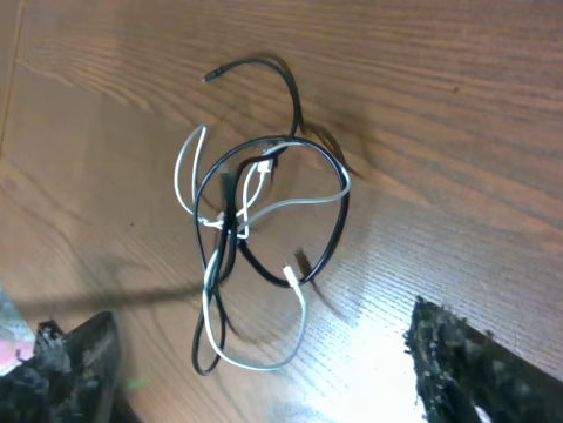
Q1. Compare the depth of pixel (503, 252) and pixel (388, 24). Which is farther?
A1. pixel (388, 24)

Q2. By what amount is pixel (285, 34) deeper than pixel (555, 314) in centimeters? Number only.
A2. 11.4

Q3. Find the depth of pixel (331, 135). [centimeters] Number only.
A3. 31.9

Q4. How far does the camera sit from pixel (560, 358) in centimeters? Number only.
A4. 23.2

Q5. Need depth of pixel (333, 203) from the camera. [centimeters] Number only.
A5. 31.7

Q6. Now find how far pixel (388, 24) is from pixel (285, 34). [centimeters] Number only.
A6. 9.7

